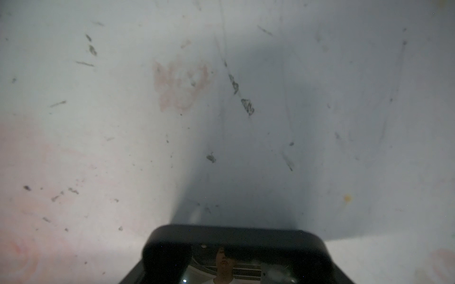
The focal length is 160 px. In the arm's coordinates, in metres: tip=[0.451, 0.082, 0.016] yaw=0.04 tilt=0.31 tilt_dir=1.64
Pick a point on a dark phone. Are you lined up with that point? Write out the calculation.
Dark phone: pixel (179, 256)
Going straight down, the gripper lands at: (230, 236)
Error right in the image ≈ -0.027 m
Error up in the image ≈ -0.005 m
Image right, in the arm's axes = (cos(yaw), sin(yaw)) = (cos(0.04), sin(0.04)) = (0.999, 0.040)
Image up, in the arm's axes = (-sin(yaw), cos(yaw)) = (-0.040, 0.999)
Move = error right × image right + error up × image up = -0.027 × (0.999, 0.040) + (-0.005) × (-0.040, 0.999) = (-0.027, -0.006) m
Goal = tip + move = (0.451, 0.082) + (-0.027, -0.006) = (0.424, 0.076) m
Length of the move = √((-0.027)² + (-0.006)²) = 0.028 m
Lined up (within 0.02 m)? 0.028 ≥ 0.02, so no
